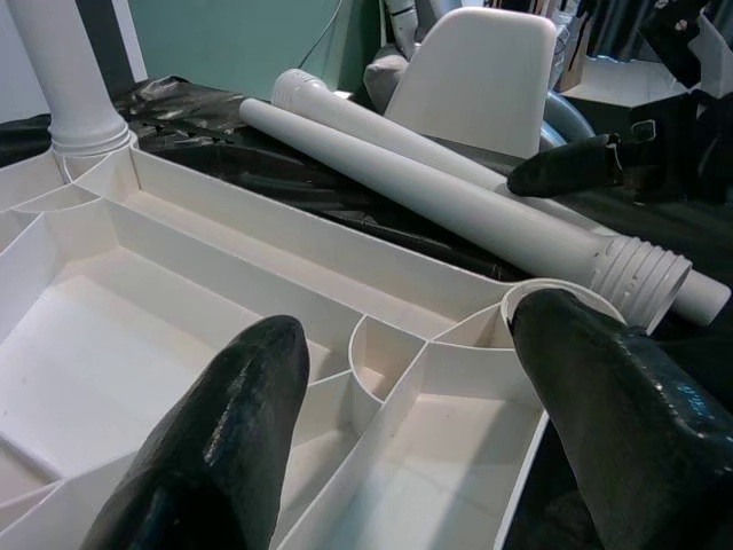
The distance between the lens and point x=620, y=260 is 240 millimetres.
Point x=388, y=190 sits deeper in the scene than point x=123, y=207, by 46 millimetres.
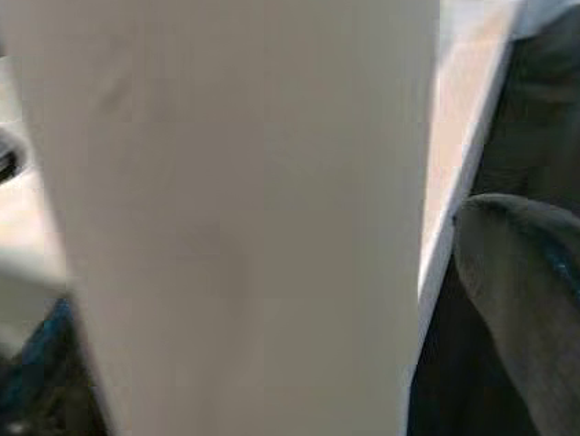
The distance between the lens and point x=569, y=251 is 74 millimetres.
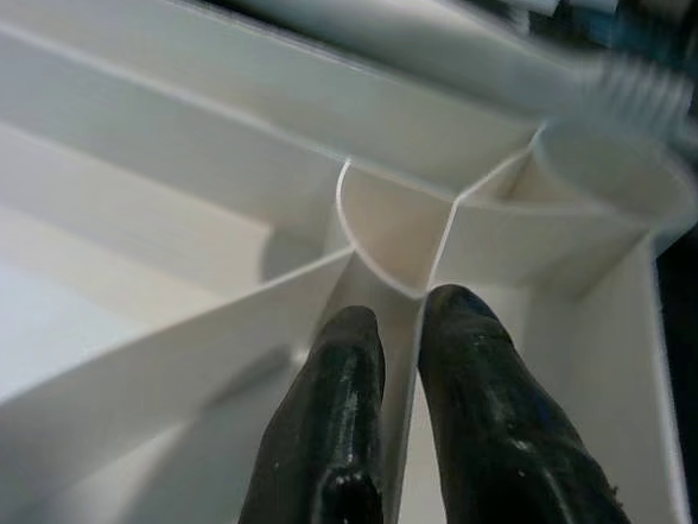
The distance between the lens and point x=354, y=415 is 63 millimetres.
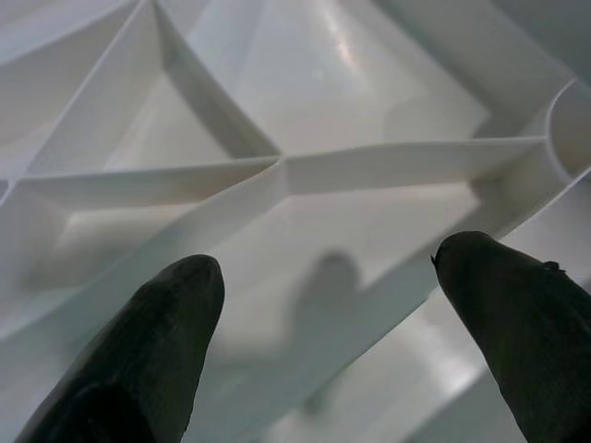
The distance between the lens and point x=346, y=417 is 145 millimetres.
